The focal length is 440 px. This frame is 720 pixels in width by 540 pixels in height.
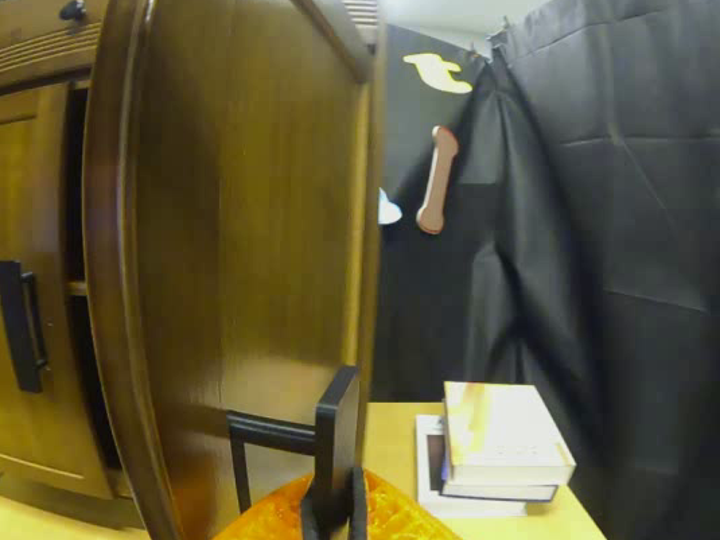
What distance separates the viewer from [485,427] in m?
0.566

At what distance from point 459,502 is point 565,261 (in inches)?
30.50

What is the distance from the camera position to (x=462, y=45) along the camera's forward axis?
164.8 cm

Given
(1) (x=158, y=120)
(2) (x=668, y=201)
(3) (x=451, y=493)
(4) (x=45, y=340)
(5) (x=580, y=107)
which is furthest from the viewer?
(5) (x=580, y=107)

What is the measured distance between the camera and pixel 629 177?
825mm

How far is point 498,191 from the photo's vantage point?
1326mm

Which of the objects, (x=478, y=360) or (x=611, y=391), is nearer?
(x=611, y=391)

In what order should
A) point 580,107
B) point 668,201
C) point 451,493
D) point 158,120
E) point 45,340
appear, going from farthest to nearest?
point 580,107
point 668,201
point 451,493
point 45,340
point 158,120

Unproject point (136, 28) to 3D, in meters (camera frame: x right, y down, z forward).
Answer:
(-0.052, -0.067, 0.078)

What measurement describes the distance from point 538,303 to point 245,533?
44.39 inches

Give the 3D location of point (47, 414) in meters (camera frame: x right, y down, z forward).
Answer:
(-0.260, 0.133, 0.272)

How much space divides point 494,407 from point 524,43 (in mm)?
1376

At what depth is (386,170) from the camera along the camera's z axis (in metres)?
0.978

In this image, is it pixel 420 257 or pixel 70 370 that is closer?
pixel 70 370

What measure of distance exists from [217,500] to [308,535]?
0.052 meters

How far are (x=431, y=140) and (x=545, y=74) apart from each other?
0.518m

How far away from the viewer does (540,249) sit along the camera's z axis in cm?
113.4

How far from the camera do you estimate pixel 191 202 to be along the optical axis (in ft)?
0.372

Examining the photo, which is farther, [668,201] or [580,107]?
[580,107]

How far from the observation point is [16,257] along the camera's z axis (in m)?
0.253

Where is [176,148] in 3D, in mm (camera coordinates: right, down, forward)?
(-48, -37, 103)

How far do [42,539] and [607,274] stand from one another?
3.786 ft

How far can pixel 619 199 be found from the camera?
856 millimetres
